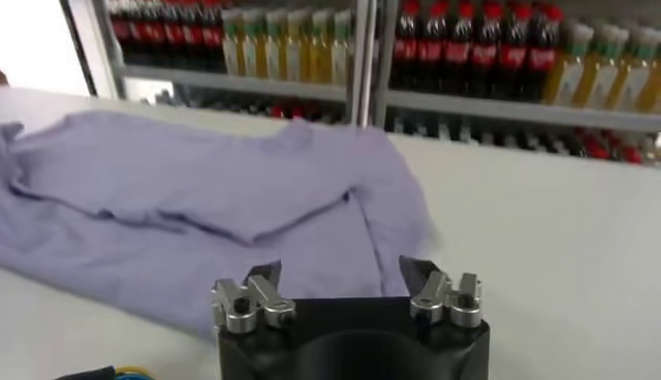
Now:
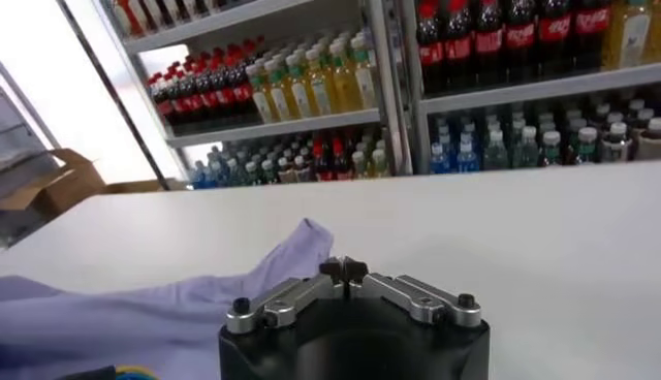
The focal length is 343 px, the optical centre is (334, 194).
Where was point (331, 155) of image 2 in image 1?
hidden
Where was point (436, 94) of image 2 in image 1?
[400, 89]
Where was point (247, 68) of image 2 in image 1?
[223, 13]
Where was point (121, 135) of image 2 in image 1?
[53, 55]
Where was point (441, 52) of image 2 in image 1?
[414, 50]
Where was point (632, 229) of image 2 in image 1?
[548, 198]
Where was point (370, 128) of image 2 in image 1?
[330, 109]
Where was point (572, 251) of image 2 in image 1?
[501, 205]
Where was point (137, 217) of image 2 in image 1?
[72, 114]
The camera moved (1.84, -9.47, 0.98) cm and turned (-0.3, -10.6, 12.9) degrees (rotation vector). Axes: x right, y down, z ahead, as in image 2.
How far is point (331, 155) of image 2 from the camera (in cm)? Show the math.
Same point in image 1: hidden, so can't triangulate
Estimated depth: about 118.6 cm
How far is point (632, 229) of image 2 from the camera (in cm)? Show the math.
Same point in image 1: (548, 198)
Lens distortion: small
Without the rotation = (548, 198) rotated by (0.3, 10.6, -12.9) degrees = (643, 134)
Disparity in y = 134 - 229 = -95 px
Pixels from centre = 134 - 194 = -60 px
Depth = (focal length * move down - pixels from centre * move ahead) / disparity = (343 * (-9.47) - (-60) * 0.98) / (-95) = (-3248.21 - (-58.8)) / (-95) = -3189.41 / (-95) = 33.6 cm
